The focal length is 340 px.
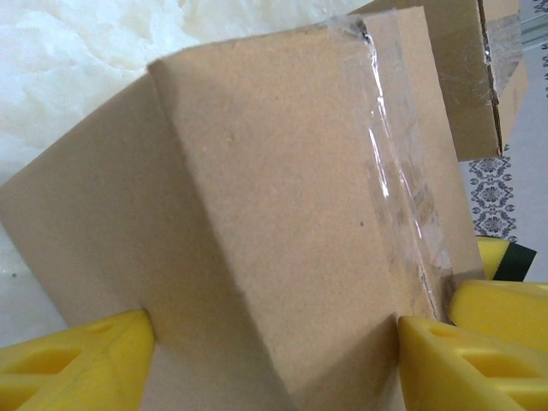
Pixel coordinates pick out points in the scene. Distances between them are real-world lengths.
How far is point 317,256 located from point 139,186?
0.040 meters

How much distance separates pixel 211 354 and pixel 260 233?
0.036 m

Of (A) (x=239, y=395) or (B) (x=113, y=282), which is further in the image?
(B) (x=113, y=282)

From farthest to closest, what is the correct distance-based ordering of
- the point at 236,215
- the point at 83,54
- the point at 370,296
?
1. the point at 83,54
2. the point at 370,296
3. the point at 236,215

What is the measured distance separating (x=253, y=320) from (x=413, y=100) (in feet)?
0.300

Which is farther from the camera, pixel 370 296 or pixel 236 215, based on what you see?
pixel 370 296

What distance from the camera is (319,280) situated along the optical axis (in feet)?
0.235

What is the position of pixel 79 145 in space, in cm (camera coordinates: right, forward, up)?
(-4.5, 7.9, 1.5)

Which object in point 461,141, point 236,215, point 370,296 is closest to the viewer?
point 236,215

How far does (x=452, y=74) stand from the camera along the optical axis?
0.756 feet

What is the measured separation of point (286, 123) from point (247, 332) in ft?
0.137

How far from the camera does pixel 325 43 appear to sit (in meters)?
0.076

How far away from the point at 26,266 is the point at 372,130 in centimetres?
17.5

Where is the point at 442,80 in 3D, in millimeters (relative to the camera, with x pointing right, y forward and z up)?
(123, 236, 90)

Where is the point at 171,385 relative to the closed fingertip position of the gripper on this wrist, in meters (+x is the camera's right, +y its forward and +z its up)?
(-0.031, 0.012, -0.022)

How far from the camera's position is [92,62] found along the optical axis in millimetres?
198

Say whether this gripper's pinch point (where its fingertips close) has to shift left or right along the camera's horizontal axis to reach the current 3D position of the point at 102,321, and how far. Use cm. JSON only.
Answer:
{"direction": "left", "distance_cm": 4.2}

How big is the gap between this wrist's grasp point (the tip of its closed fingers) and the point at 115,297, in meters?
0.051

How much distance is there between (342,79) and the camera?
80 millimetres

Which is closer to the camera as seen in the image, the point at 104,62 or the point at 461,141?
the point at 104,62

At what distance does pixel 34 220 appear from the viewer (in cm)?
12.7

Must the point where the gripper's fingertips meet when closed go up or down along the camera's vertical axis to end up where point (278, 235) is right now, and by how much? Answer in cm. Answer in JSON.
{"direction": "up", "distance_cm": 2.9}

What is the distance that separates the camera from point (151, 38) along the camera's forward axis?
0.227 meters

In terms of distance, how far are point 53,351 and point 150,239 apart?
31mm

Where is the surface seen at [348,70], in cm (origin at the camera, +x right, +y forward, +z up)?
(2.0, 8.2, 3.4)

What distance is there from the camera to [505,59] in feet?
0.867

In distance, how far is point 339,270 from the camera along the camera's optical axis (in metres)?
0.076
